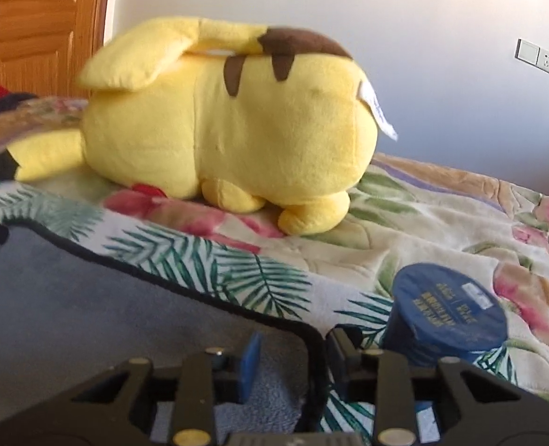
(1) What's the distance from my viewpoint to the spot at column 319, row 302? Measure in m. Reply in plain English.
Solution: The spot at column 319, row 302 appears at a camera distance of 0.244 metres.
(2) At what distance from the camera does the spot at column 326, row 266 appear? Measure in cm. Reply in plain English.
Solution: The estimated depth of the spot at column 326, row 266 from the camera is 31.7 centimetres.
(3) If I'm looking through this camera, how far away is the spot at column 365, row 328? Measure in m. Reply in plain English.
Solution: From the lens, the spot at column 365, row 328 is about 0.227 metres away.
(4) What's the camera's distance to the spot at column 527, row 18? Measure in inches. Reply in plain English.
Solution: The camera is separated from the spot at column 527, row 18 by 34.4 inches.
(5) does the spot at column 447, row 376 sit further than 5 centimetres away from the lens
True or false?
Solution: True
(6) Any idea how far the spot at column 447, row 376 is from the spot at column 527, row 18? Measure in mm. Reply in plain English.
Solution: Measured point to point, the spot at column 447, row 376 and the spot at column 527, row 18 are 1455 millimetres apart.
